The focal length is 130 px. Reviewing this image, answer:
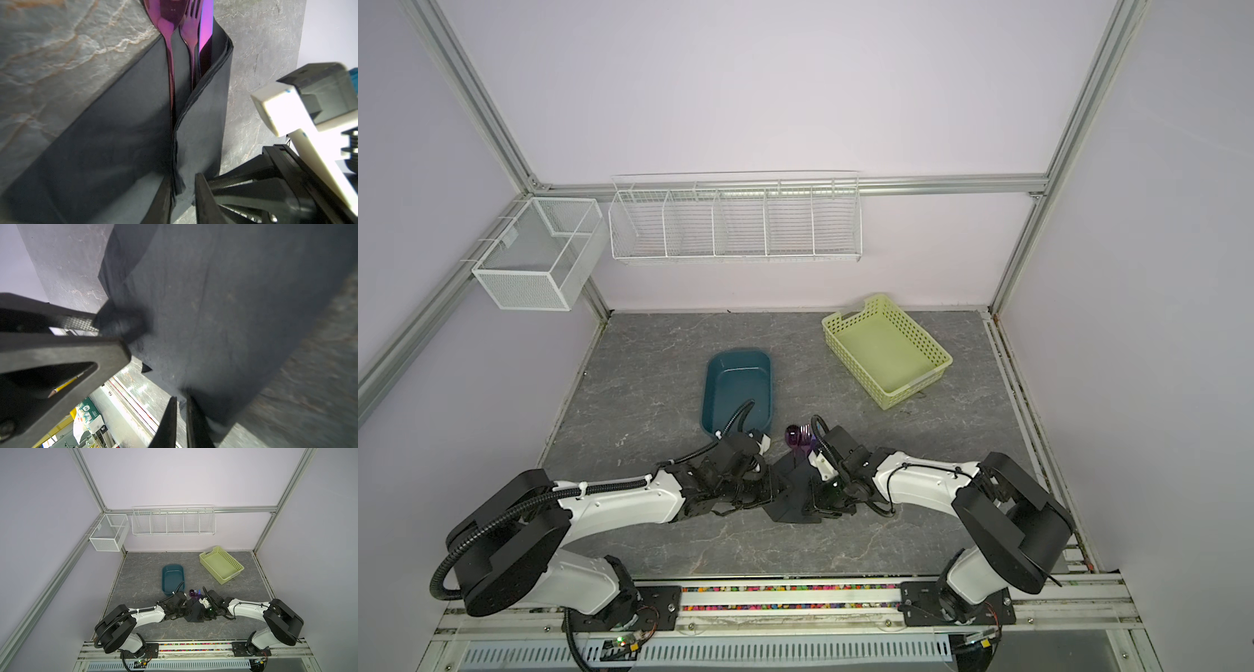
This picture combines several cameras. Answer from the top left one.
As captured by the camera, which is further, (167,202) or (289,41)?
(289,41)

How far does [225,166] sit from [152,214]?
16.5 cm

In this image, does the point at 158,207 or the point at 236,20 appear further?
the point at 236,20

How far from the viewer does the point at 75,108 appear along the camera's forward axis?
73 mm

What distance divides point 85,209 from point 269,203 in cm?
12.9

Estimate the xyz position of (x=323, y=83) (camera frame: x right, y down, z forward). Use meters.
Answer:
(0.082, -0.014, 0.072)

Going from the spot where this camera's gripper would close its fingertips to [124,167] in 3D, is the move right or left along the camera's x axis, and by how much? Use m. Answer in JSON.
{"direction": "left", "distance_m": 0.041}

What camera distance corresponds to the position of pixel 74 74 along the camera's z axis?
0.232 feet

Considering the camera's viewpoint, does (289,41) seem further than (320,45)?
No

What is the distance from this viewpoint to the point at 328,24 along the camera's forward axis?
40.4 cm

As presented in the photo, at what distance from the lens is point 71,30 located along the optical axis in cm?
6.8

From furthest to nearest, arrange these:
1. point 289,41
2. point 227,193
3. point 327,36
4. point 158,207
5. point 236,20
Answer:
point 327,36
point 289,41
point 236,20
point 227,193
point 158,207

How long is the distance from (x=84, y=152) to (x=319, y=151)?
14.7 centimetres

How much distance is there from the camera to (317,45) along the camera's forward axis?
425 millimetres

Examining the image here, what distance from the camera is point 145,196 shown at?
0.358 ft

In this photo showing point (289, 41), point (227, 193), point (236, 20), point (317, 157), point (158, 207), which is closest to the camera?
point (158, 207)

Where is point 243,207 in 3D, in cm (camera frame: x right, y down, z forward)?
(5.8, 8.6, 11.8)

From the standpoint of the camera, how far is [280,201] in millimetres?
91

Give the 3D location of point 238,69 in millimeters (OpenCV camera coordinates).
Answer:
(84, -55, 184)

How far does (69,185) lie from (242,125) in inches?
8.94

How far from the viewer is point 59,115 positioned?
0.069 m

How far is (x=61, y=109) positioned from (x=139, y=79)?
1.87 inches

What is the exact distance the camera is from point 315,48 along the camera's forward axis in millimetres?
428

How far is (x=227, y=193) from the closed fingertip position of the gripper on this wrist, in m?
0.053

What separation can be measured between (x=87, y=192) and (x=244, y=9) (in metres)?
0.248

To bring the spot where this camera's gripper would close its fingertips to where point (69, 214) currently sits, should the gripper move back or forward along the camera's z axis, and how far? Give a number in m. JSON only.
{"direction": "back", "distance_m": 0.020}

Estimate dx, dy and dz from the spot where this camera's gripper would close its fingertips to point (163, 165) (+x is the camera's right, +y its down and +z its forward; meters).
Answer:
(-0.016, -0.003, 0.023)
